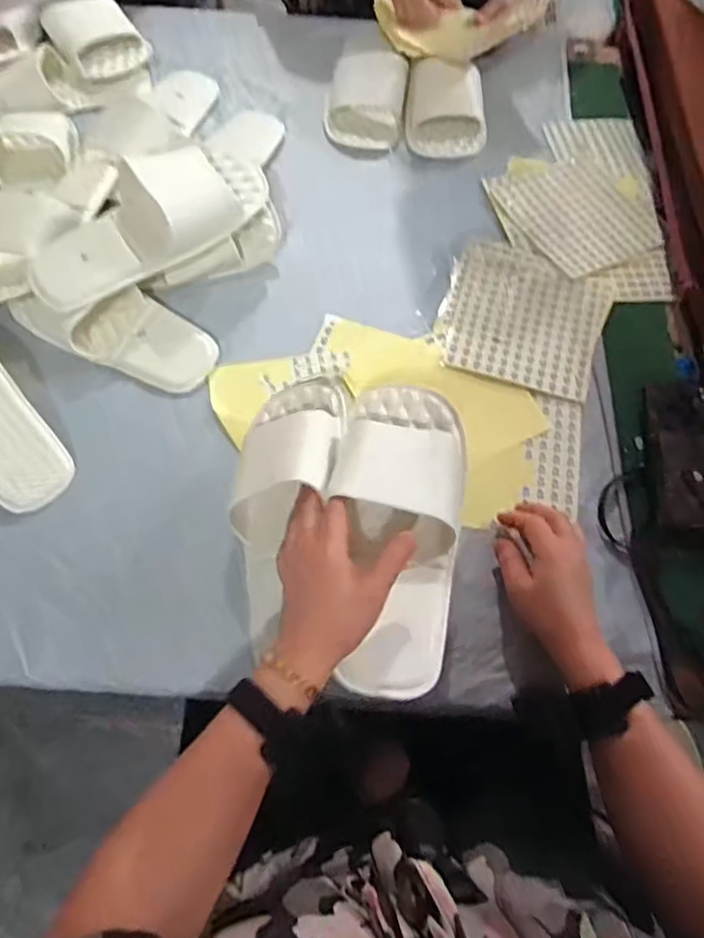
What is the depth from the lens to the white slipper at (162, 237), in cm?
65.2
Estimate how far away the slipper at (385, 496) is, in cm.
52.2
